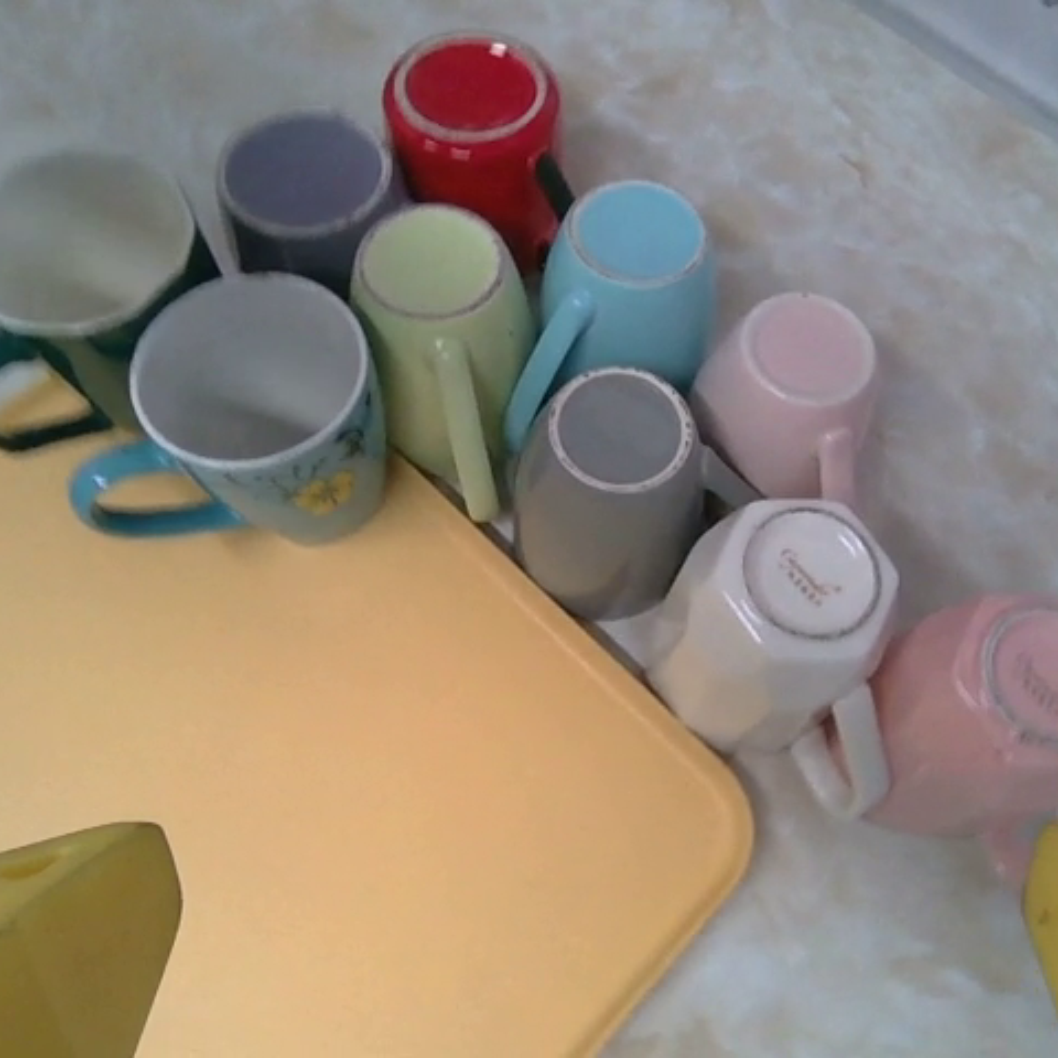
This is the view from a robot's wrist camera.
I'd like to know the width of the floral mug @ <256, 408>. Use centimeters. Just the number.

8

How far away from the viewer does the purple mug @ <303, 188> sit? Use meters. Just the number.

0.36

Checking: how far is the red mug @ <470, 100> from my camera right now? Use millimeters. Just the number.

392

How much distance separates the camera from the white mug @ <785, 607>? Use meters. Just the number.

0.28

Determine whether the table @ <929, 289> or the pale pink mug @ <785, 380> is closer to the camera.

pale pink mug

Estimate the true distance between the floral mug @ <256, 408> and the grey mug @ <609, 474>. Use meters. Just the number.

0.16

